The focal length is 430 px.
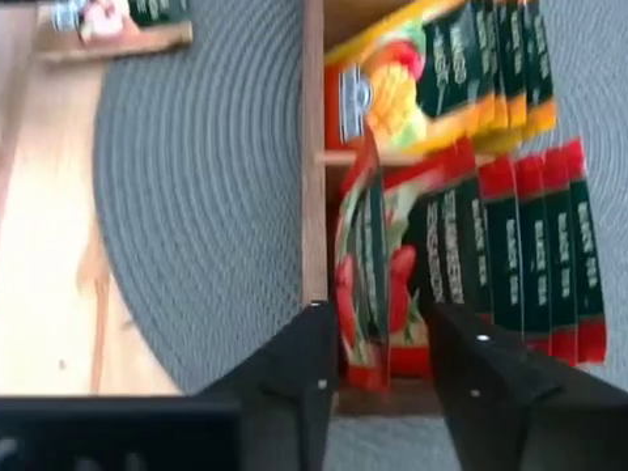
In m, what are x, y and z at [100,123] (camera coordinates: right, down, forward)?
(-0.098, -0.051, 0.202)

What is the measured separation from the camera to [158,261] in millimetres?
186

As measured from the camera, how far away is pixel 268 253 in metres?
0.188

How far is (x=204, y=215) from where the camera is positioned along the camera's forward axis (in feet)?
0.630

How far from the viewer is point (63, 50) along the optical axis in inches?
8.34

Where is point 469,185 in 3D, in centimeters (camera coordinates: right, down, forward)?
(4.2, -1.4, 11.4)

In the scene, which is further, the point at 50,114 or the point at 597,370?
the point at 50,114

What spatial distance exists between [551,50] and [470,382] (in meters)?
0.211

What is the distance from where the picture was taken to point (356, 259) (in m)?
0.115

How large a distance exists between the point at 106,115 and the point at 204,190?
0.059m

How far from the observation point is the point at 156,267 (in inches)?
7.28

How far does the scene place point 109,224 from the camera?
19.0cm

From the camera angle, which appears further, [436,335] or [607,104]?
[607,104]

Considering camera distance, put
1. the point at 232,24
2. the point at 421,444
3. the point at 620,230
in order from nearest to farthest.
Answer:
the point at 421,444 → the point at 620,230 → the point at 232,24

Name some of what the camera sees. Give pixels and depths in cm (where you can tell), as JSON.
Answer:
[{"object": "red packet", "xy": [372, 280], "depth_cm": 11.1}, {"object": "tray", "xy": [314, 157]}]

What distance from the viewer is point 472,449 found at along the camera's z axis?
0.078 metres

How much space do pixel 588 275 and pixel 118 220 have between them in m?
0.177
